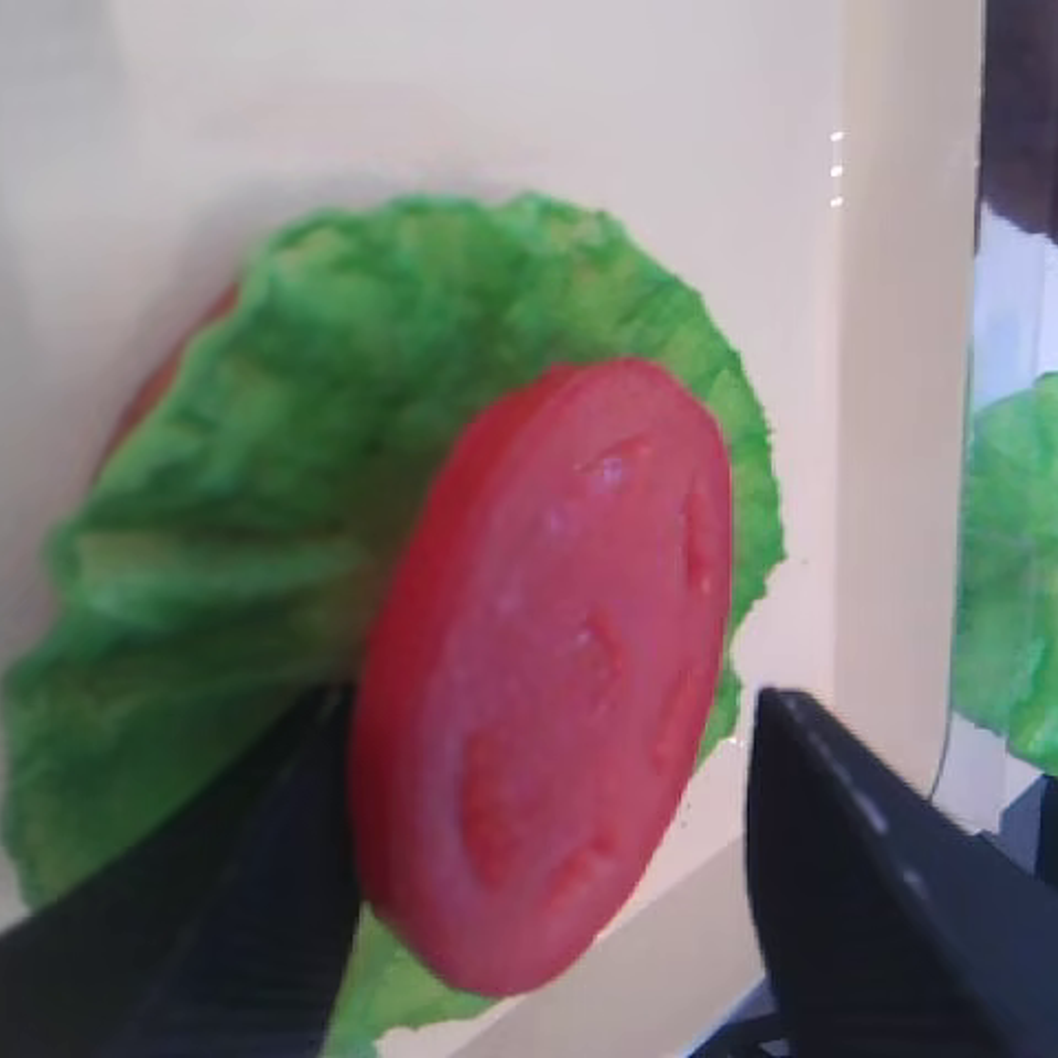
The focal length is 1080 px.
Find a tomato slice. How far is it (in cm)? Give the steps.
Location: (552, 686)
Edge pixels: (451, 984), (627, 358)
Span in pixels = sqrt((627 - 451)^2 + (984 - 358)^2) = 650 px
Real span ≈ 7.1 cm
Depth = focal length * real span / span in pixels = 1080 * 7.1 / 650 = 11.8 cm
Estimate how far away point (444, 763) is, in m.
0.11
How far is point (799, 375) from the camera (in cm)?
22.1
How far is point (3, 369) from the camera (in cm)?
11.9
